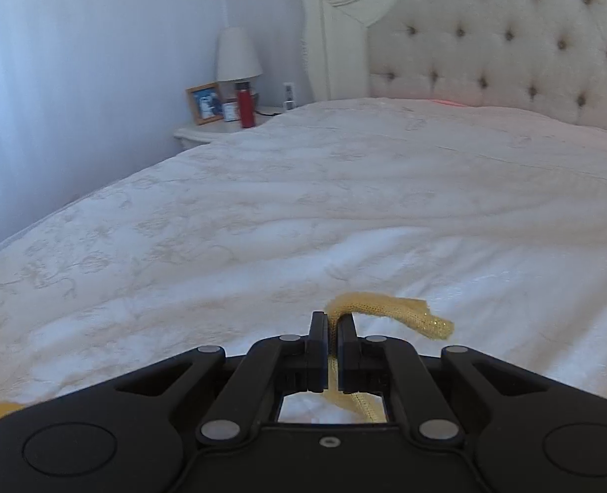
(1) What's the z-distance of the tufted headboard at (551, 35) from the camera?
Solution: 72.3 centimetres
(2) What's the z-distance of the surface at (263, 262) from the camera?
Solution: 50.6 centimetres
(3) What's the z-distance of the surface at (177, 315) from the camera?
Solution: 44.4 centimetres
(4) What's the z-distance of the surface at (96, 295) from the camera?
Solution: 49.1 centimetres
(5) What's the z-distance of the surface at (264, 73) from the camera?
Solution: 155.7 centimetres
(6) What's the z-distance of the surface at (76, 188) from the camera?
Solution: 128.6 centimetres
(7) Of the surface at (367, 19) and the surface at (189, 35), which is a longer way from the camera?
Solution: the surface at (189, 35)
